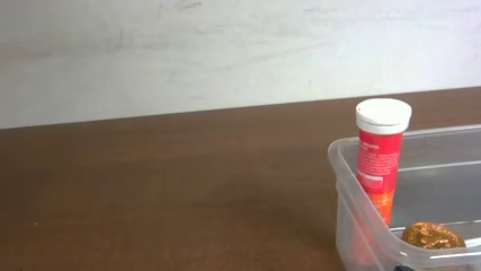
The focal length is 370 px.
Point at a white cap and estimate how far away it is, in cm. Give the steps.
Position in the image: (383, 113)
Opposite edges: (356, 116), (410, 116)
Apparent span = 410 - 356 = 54 px
Real span: about 3.4 cm
Depth = focal length * real span / apparent span = 370 * 3.4 / 54 = 23.3 cm
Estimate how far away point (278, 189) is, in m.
0.414
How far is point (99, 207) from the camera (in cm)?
41.6
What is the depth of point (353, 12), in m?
0.550
